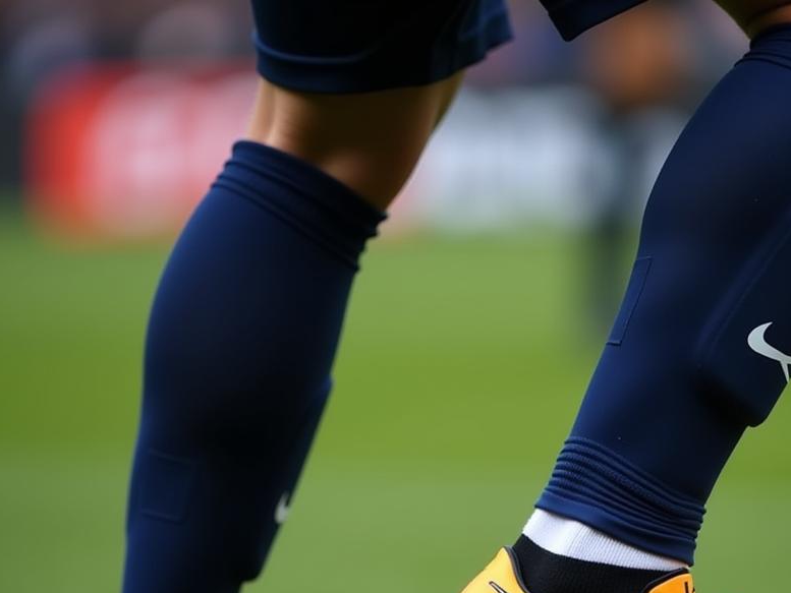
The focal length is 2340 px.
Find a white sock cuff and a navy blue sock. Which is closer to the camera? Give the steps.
White sock cuff: pixel (589, 544), depth ~ 133.1 cm
Navy blue sock: pixel (227, 408), depth ~ 149.3 cm
Depths: 133.1 < 149.3
Closer: white sock cuff
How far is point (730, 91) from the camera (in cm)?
133.6
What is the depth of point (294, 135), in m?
1.499
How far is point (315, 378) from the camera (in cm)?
153.5
